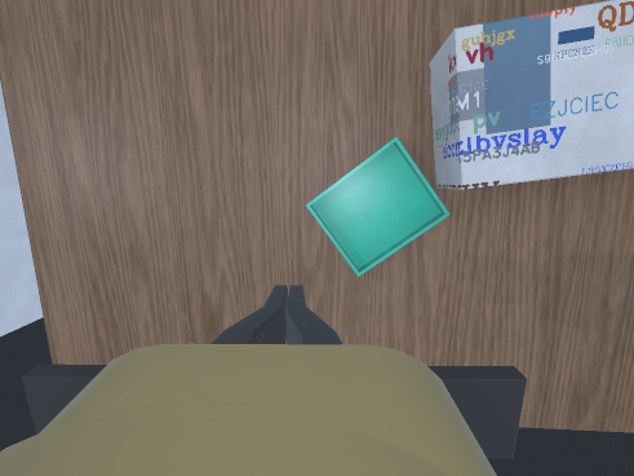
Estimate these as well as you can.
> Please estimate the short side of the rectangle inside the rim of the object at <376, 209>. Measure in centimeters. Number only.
6.0
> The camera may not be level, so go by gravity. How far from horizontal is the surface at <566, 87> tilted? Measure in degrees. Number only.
0
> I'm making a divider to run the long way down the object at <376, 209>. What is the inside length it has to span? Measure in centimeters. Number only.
7.1
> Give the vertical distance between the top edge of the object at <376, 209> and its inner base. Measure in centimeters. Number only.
1.1
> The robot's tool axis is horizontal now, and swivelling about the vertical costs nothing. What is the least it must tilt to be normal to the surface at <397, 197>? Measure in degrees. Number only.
90
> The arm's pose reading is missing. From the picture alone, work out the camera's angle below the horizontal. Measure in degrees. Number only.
80
